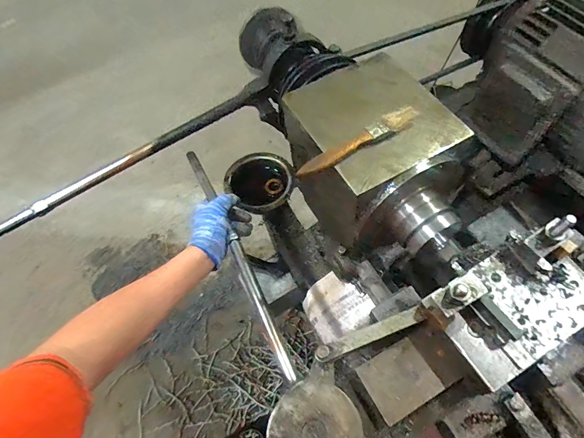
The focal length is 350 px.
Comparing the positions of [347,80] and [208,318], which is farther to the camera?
[208,318]

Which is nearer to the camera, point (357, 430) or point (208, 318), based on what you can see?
point (357, 430)

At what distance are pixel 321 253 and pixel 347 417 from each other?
32.7 cm

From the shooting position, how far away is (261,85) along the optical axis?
0.540 metres

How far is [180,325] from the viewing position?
4.427 ft

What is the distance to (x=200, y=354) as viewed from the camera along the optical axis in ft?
4.218

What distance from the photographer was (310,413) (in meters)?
0.370

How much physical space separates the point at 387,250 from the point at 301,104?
0.796 feet

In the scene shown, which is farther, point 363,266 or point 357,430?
point 363,266

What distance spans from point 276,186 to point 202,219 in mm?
221

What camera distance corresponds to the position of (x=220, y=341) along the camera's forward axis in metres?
1.299

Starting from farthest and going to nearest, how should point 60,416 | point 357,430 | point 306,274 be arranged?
point 306,274, point 357,430, point 60,416

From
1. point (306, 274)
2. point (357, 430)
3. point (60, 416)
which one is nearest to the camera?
point (60, 416)

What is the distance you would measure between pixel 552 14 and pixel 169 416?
1.439m

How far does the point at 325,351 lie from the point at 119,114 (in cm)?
48.0

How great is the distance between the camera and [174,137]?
54.4 centimetres

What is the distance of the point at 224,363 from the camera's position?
4.115ft

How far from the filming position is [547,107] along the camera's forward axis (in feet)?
1.464

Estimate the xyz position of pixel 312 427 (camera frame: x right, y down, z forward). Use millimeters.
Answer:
(23, 220, 361)

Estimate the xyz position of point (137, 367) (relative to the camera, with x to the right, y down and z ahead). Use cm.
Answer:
(-55.1, 53.5, 128.3)

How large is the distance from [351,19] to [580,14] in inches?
27.10

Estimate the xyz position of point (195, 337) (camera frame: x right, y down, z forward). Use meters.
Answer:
(-0.355, 0.440, 1.318)

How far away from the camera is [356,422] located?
14.14 inches
